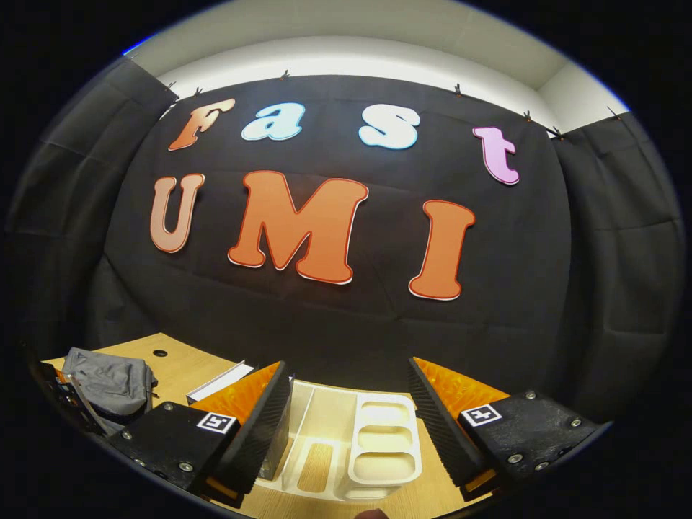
- The black cloth wall at <338, 317> and point <324, 197>: distance (centimeters)? Just the number.
= 36.3
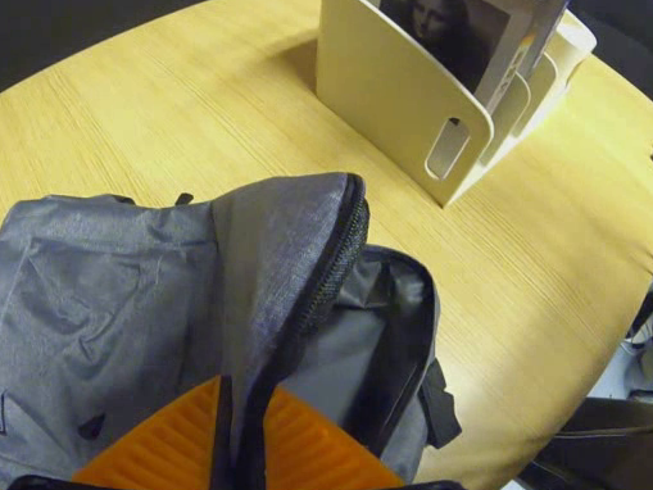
- The bag at <132, 302> and point <178, 144>: distance (centimeters)? Just the number.
= 21.3
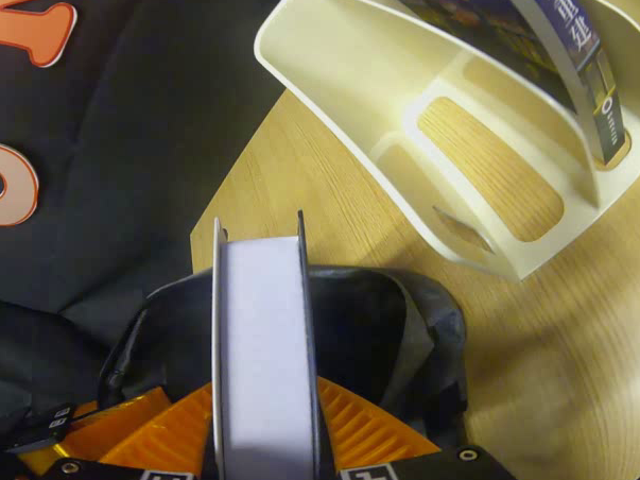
- Point <32, 149> and the cream bookshelf at <476, 126>: distance (centimeters)? Just the number.
= 66.2
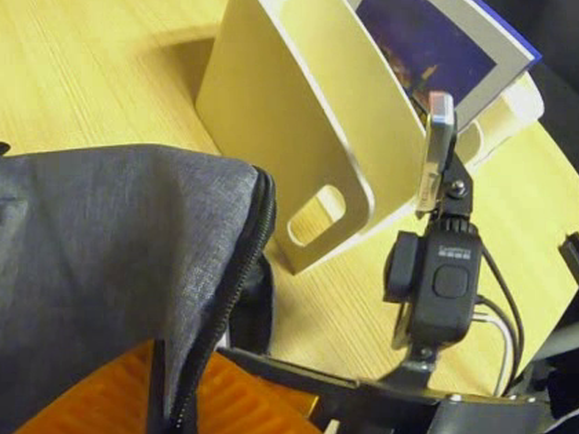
- The bookshelf at <280, 95> and the wooden table at <4, 54>: distance (centimeters)? Just the number.
= 30.5
